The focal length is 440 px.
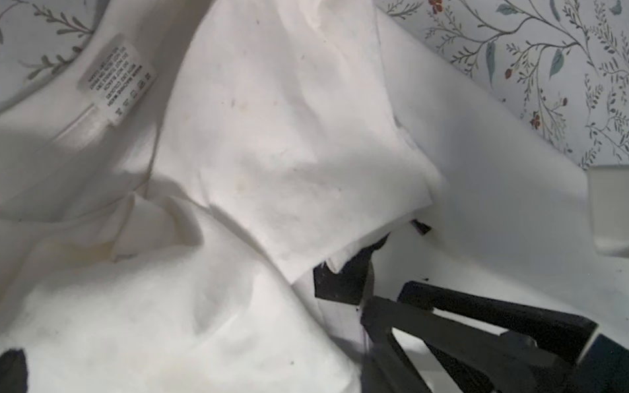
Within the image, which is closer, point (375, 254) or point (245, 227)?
point (245, 227)

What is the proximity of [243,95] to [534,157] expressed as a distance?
0.289 m

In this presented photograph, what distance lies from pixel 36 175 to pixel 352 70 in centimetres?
17.0

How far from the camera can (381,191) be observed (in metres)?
0.269

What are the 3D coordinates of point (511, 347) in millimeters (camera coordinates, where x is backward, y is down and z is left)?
(-212, 53, -72)

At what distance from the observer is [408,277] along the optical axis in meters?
0.314

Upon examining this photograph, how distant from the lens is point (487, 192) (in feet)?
1.200

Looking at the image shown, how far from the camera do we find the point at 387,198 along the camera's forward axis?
272 mm

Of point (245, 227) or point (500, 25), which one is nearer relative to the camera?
point (245, 227)

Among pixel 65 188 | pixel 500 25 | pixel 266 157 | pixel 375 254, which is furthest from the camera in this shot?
pixel 500 25

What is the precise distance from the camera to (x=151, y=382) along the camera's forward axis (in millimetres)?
168

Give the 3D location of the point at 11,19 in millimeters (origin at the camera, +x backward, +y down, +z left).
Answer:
(-145, -64, 117)

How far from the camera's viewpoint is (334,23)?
0.243 m

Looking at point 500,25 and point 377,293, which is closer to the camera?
point 377,293

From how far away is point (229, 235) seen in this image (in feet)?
0.636

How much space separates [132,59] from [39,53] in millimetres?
39

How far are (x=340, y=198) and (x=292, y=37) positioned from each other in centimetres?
8.2

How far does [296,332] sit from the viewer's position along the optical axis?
0.734 ft

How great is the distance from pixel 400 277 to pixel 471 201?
8.2 centimetres

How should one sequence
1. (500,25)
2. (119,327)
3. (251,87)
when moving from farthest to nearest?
(500,25) → (251,87) → (119,327)

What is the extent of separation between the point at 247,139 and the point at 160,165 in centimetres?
4.6

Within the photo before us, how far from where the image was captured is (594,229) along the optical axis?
197 millimetres

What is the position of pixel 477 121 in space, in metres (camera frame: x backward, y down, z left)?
(-0.355, -0.053, -0.110)
